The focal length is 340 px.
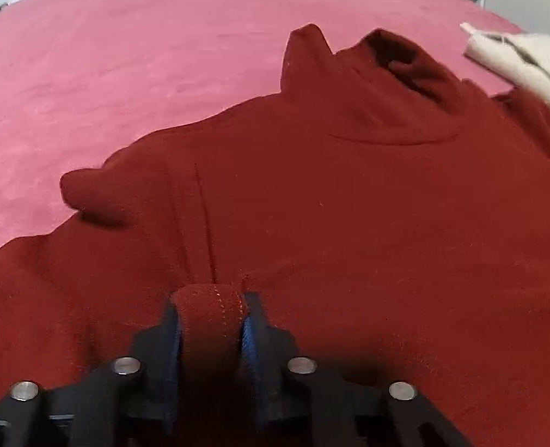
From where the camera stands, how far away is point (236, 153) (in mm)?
178

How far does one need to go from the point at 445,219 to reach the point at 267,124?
115mm

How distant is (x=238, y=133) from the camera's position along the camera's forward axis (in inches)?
7.43

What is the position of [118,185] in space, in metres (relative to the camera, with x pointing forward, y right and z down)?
(0.145, -0.072, -0.018)

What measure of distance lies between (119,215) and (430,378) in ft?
0.489

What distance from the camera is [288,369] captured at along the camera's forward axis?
0.074 metres

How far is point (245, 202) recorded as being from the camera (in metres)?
0.158

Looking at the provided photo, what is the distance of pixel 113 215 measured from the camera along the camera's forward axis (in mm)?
142

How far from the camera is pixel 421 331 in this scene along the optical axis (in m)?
0.123

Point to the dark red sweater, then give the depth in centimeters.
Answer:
(376,200), 16.7 centimeters

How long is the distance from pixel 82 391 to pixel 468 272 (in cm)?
15.9

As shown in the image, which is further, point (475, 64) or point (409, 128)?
point (475, 64)

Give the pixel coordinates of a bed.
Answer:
(103, 64)

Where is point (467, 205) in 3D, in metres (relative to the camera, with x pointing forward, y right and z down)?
(0.170, 0.110, -0.009)

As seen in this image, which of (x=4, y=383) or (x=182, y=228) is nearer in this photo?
(x=4, y=383)

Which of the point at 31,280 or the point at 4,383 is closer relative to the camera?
the point at 4,383

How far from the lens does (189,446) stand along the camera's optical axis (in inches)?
3.59

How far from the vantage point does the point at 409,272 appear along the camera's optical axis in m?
0.141

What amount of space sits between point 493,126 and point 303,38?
0.559 ft
